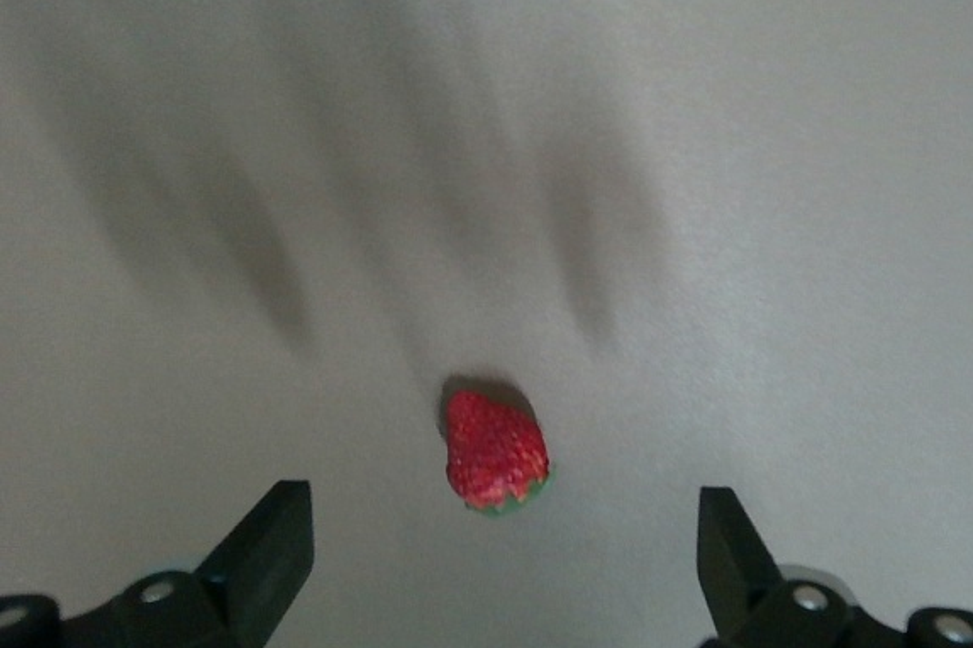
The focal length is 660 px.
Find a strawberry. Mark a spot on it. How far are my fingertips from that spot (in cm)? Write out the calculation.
Where the fingertips would meet: at (506, 523), depth ≈ 16.4 cm
Strawberry: at (499, 463), depth ≈ 19.3 cm
Ahead = object depth - fingertip depth = 19.3 - 16.4 = 2.9 cm
Right of the fingertips ≈ -0.4 cm
Down from the fingertips ≈ -0.7 cm
Straight-line distance = √(ahead² + right² + down²) = √(2.9² + (-0.4)² + (-0.7)²) = 3.0 cm
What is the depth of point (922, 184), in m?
0.191
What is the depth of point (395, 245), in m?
0.192
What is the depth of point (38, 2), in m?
0.171
